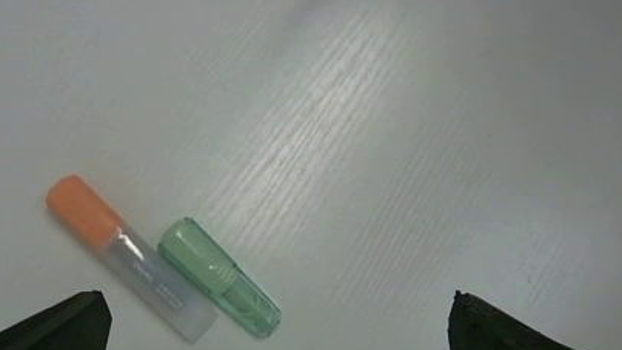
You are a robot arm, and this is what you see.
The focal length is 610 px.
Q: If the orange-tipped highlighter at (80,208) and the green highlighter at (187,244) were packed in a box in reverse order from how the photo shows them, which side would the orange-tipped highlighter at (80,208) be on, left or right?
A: right
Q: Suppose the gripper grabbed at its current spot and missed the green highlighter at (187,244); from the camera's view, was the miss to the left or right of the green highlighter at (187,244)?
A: right
